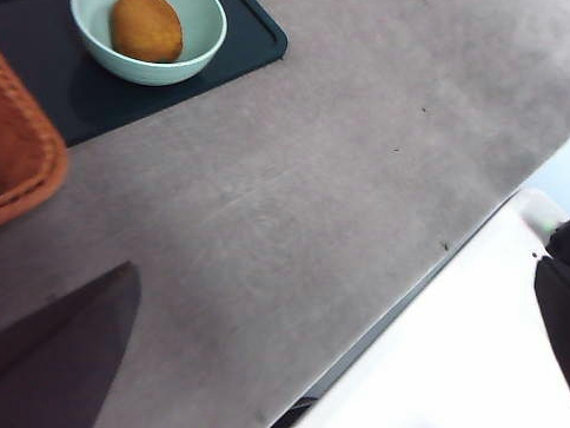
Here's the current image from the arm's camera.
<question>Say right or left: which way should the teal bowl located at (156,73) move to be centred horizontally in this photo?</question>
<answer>Right.</answer>
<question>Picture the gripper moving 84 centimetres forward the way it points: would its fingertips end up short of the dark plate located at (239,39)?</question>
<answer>No.</answer>
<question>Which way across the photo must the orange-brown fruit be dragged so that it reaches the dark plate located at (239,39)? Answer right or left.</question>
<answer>Right.</answer>
